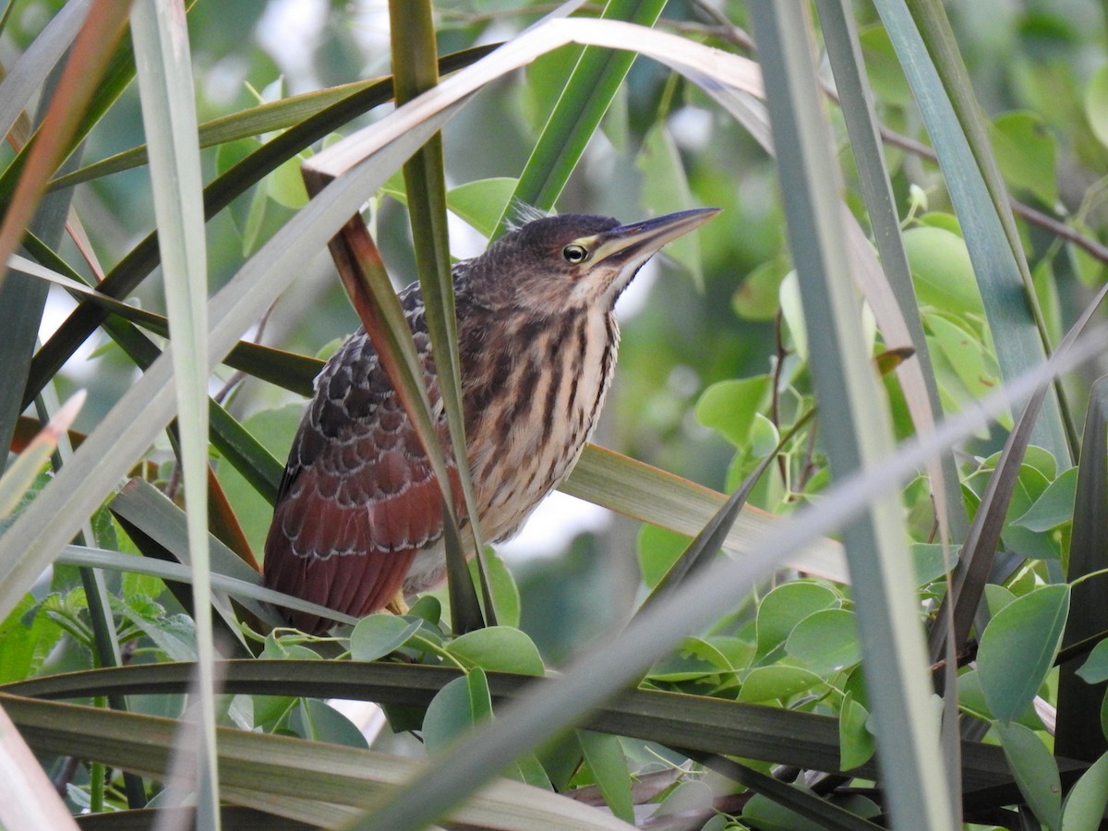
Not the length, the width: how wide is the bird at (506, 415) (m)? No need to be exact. That'd be about 0.10 meters.
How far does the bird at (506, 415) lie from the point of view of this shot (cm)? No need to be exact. That's 77 centimeters.
